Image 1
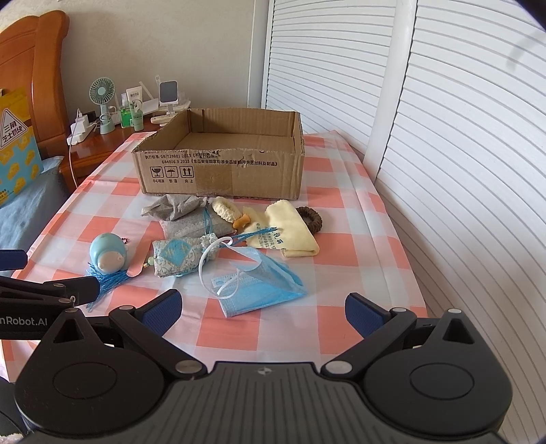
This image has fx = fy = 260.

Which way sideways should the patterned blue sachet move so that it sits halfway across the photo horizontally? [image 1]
Right.
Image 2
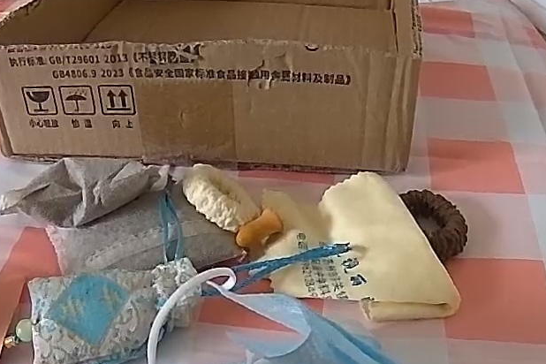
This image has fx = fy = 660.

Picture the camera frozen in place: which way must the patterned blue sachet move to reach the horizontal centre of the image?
Right.
